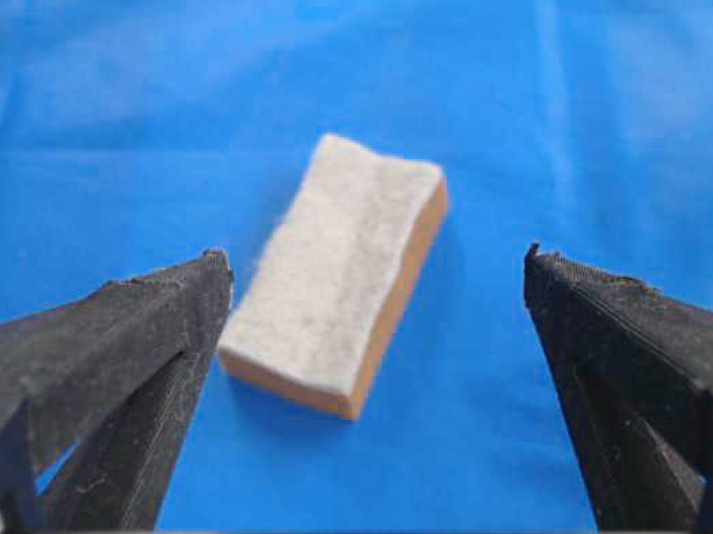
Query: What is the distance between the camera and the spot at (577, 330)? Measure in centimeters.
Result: About 13.5 centimeters.
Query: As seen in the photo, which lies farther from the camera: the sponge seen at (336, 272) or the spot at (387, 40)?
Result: The spot at (387, 40).
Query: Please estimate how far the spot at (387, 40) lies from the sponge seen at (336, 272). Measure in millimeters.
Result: About 151 millimeters.
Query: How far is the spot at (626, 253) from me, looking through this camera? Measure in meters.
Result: About 0.361 meters.
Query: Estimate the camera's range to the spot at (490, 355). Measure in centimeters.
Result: About 34.3 centimeters.
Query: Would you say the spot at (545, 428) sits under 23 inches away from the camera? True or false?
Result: True.
